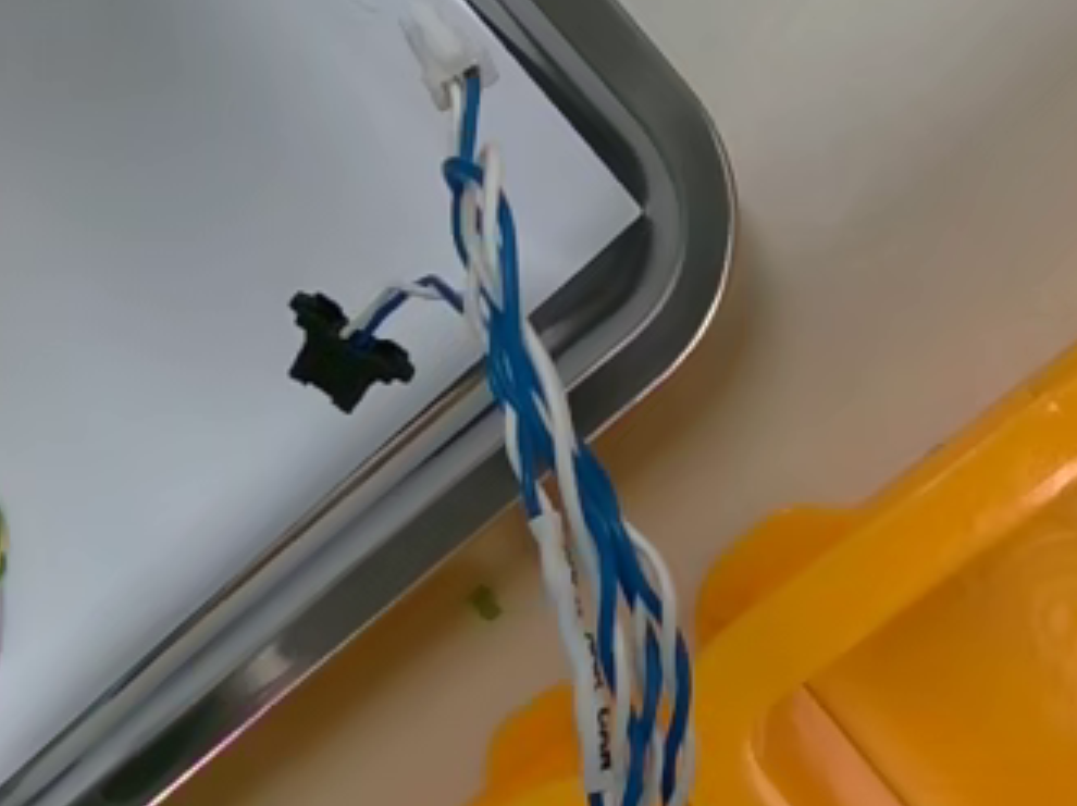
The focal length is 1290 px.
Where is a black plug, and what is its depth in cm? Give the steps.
Location: (344, 367)
Opposite edges: (317, 387), (357, 331)
Apparent size = √((357 − 317)² + (387 − 331)²) = 69 px
Real size ≈ 1.5 cm
Depth = focal length × real size / apparent size = 1290 × 1.5 / 69 = 28.0 cm
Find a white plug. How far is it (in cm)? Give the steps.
Location: (442, 53)
Opposite edges: (417, 65), (477, 39)
Apparent size = √((477 − 417)² + (65 − 39)²) = 65 px
Real size ≈ 1.4 cm
Depth = focal length × real size / apparent size = 1290 × 1.4 / 65 = 27.8 cm
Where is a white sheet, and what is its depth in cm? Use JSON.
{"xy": [125, 53], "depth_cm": 26.9}
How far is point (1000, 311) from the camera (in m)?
0.279
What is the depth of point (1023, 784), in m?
0.296
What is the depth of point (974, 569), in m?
0.287
